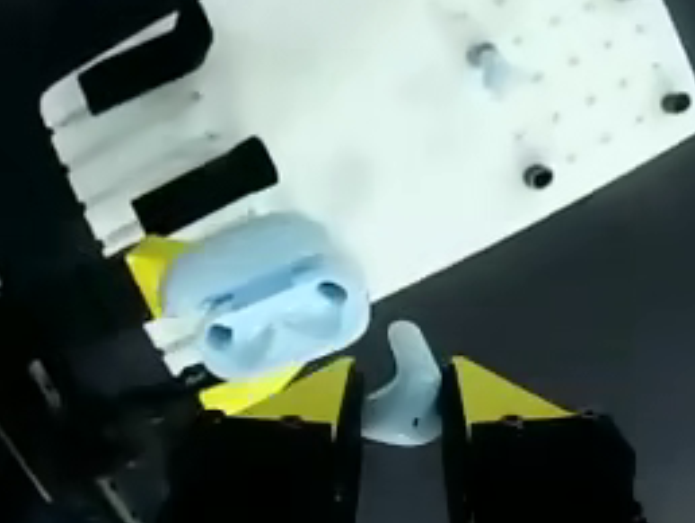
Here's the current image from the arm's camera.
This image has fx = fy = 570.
(1) Estimate the real-world distance between the open case at (259, 292) and the small pale earbud at (405, 386).
Solution: About 5.3cm
(2) Tell me the distance from the camera to the open case at (259, 292).
Solution: About 14.6cm
(3) How far does the point at (494, 254) sit from the point at (386, 98)?
Solution: About 8.8cm
(4) What's the depth to the point at (389, 4)?
Solution: About 23.1cm
(5) Need depth of the small pale earbud at (405, 386) from the camera.
Solution: About 10.7cm
(6) distance the point at (480, 66) and the point at (92, 297)
Solution: About 17.7cm
(7) What's the distance to the point at (386, 98) from the camera position?
Solution: About 24.1cm
(8) Which object has the greater depth, the point at (92, 297) or the point at (356, 152)?
Solution: The point at (356, 152)
